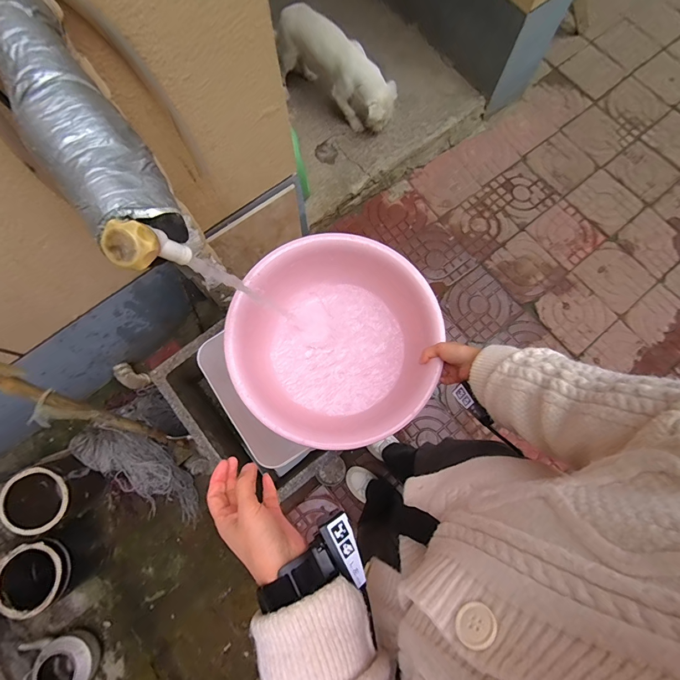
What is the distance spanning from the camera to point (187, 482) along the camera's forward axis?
1221 mm

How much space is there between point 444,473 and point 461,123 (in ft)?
5.147

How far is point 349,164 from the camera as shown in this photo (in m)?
1.425

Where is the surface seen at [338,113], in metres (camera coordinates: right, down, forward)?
(-0.006, -0.958, 1.523)

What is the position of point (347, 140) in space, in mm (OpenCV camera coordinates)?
(30, -803, 1450)

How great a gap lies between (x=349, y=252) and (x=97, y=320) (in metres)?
0.756

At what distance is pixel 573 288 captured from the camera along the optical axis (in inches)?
56.40

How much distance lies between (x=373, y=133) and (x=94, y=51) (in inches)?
44.17

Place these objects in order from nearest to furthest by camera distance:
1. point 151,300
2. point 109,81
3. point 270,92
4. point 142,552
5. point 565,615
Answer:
point 565,615
point 109,81
point 270,92
point 151,300
point 142,552

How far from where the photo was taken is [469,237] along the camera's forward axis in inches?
58.48

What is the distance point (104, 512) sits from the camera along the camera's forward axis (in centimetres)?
119.2

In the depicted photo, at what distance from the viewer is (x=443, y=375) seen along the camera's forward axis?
0.635 metres

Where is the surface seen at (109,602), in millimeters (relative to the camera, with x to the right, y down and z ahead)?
(-729, 830, 1138)

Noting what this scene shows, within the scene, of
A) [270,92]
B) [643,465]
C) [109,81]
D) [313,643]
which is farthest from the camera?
[270,92]

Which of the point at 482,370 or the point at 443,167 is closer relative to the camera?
the point at 482,370

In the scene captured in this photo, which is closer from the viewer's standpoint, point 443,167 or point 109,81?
point 109,81

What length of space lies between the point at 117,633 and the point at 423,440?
1147 mm

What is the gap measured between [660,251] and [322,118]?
1.504 meters

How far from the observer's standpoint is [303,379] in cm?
72.4

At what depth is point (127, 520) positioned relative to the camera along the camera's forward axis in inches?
46.11

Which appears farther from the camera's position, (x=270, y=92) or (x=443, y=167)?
(x=443, y=167)

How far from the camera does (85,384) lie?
3.827 feet

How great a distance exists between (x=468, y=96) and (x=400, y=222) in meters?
0.617
